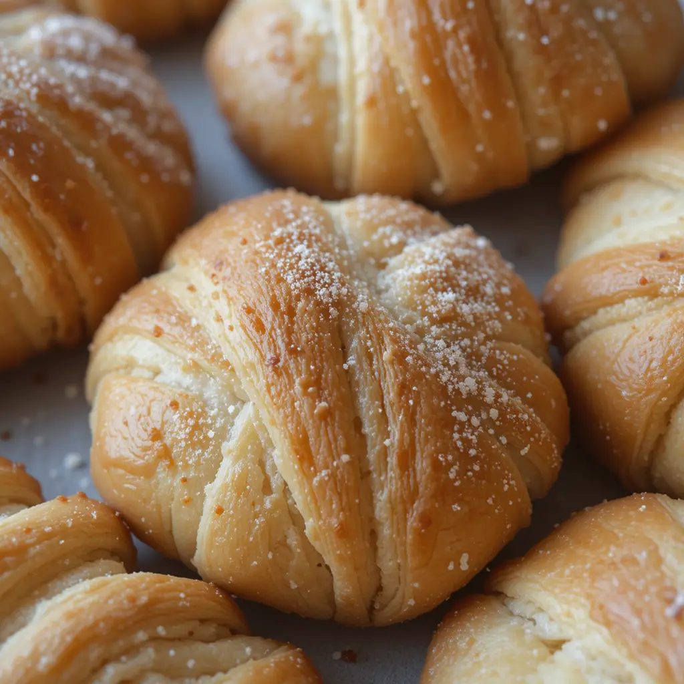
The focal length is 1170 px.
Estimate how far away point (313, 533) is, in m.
0.205
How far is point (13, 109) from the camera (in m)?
0.238
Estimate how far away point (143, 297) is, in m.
0.234
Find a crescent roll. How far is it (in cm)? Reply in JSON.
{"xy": [326, 407], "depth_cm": 20.5}
